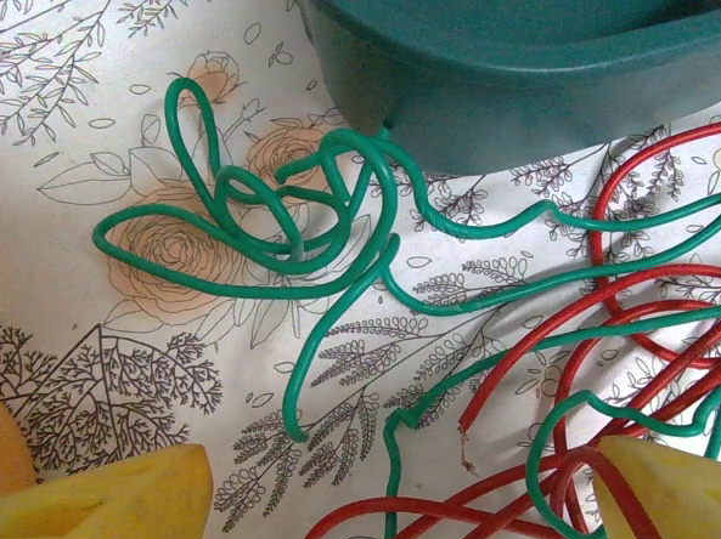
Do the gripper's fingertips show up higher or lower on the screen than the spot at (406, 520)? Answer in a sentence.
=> In the frame, the gripper's fingertips appear higher than the spot at (406, 520).
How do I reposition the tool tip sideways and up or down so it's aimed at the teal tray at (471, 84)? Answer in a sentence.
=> Slide 12 millimetres to the right and 68 millimetres up.
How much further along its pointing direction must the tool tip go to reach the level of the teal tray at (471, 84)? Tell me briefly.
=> Roughly 24 millimetres.
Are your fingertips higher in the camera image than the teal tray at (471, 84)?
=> No.
